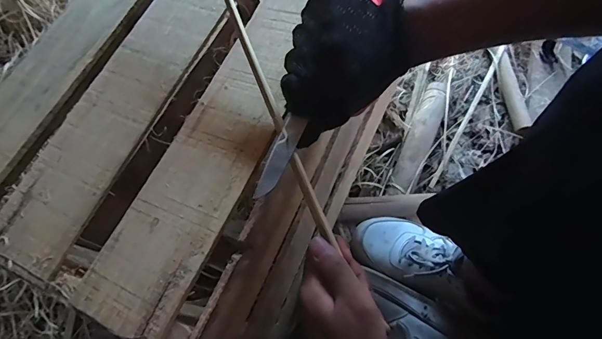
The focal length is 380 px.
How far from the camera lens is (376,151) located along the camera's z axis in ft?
2.551

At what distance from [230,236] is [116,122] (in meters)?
0.176

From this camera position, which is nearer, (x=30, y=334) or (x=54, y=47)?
(x=54, y=47)

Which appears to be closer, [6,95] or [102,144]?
[102,144]

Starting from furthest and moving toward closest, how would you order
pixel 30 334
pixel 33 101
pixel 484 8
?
pixel 30 334, pixel 33 101, pixel 484 8

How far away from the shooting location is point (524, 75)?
2.781 ft

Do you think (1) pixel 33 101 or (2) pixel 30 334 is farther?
(2) pixel 30 334

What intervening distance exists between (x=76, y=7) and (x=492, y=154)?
29.65 inches

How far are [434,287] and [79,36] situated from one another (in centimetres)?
56.3

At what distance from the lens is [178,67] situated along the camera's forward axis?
15.60 inches

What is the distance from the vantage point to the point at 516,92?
31.38 inches

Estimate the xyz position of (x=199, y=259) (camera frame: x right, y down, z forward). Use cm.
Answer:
(-8.2, 7.3, 30.8)

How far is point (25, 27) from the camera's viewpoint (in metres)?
0.762

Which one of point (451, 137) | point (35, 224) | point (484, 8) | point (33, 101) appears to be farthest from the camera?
point (451, 137)

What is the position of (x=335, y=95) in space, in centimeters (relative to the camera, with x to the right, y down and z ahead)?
(2.8, -6.1, 31.3)

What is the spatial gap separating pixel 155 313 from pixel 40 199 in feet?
0.548

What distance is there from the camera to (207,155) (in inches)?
13.69

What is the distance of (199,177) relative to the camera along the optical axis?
340 millimetres

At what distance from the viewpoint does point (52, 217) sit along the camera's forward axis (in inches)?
13.67

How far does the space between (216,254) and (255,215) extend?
4.5 cm

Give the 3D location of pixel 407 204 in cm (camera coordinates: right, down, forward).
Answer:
(18.7, 6.1, 66.9)

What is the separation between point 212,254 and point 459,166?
60.3cm

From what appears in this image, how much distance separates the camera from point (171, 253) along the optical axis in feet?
1.028
